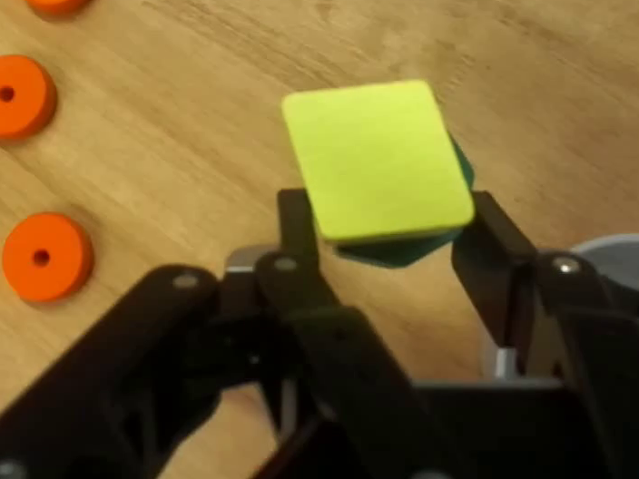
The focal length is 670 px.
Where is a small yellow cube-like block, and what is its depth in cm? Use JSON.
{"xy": [387, 188], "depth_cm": 14.8}
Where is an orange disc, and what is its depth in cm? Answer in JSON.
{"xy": [47, 254], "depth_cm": 28.0}
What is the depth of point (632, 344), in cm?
9.6
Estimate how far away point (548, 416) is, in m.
0.09
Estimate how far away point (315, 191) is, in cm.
15.0
